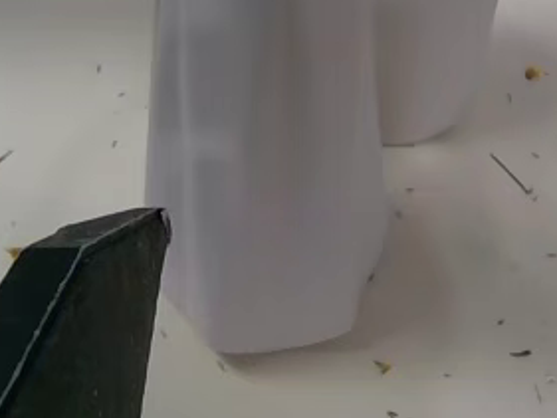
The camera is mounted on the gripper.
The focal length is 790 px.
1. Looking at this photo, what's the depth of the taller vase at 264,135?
About 7.1 inches
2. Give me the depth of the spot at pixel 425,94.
About 11.0 inches
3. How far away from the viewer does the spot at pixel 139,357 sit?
About 3.7 inches
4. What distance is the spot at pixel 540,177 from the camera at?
About 11.7 inches
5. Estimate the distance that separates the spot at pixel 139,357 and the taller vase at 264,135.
About 3.7 inches
